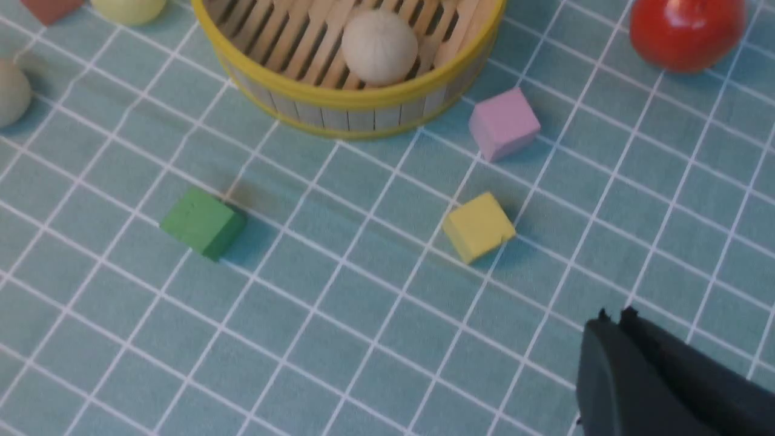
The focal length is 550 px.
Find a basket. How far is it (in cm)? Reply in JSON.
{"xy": [275, 37], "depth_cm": 40.3}
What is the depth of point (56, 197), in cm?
39.0
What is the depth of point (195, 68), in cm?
42.1
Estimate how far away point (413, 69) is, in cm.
40.4
